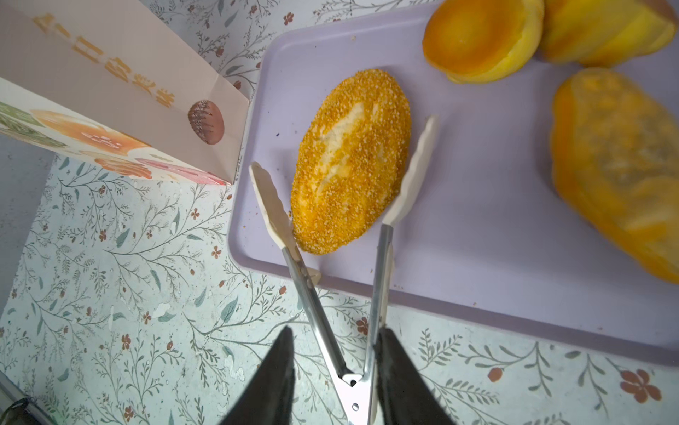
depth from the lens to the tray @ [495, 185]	19.5 centimetres.
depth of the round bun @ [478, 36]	17.0 centimetres.
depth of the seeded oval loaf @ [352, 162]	18.2 centimetres.
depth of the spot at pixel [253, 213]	27.5 centimetres.
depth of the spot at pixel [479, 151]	20.4 centimetres.
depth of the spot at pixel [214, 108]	26.9 centimetres.
